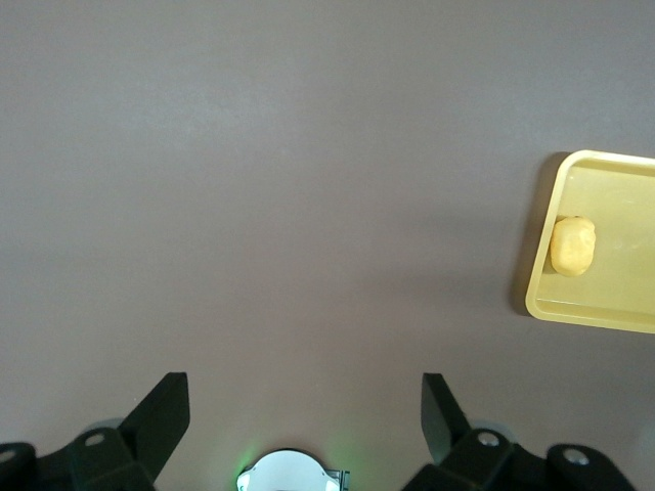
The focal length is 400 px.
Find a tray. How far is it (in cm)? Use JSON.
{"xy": [608, 188], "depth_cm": 57.9}
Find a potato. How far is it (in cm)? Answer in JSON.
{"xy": [574, 235], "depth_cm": 55.7}
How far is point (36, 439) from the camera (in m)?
0.727
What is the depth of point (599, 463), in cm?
9.4
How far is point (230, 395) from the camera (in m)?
0.686
